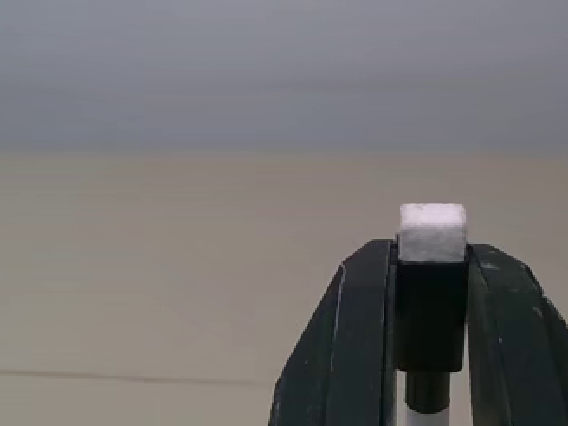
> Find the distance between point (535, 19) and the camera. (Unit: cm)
Roughly 107.9cm.
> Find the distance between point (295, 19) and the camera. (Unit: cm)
Roughly 116.1cm.
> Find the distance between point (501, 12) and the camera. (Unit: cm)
Roughly 108.5cm.
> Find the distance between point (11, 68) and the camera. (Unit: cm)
Roughly 132.8cm.
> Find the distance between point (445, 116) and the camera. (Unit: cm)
Roughly 116.4cm.
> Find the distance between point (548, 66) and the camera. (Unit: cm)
Roughly 110.0cm.
